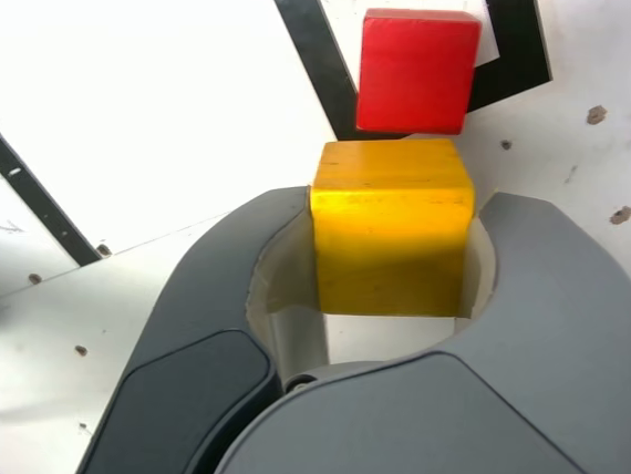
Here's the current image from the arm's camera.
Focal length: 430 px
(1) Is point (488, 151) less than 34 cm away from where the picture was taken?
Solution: Yes
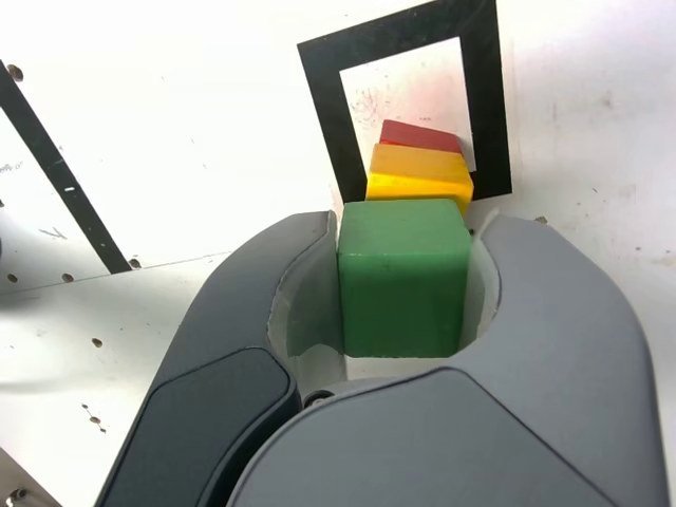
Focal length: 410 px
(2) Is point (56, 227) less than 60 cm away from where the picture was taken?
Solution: Yes
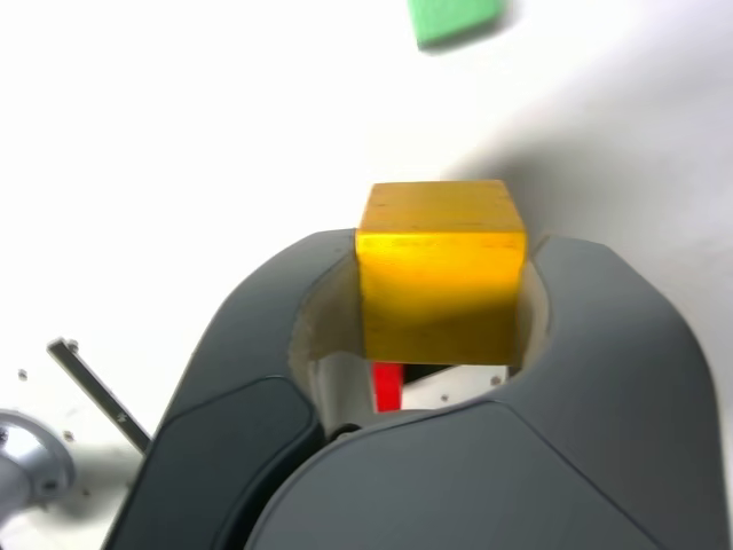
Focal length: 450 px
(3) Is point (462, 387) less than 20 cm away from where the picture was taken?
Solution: No
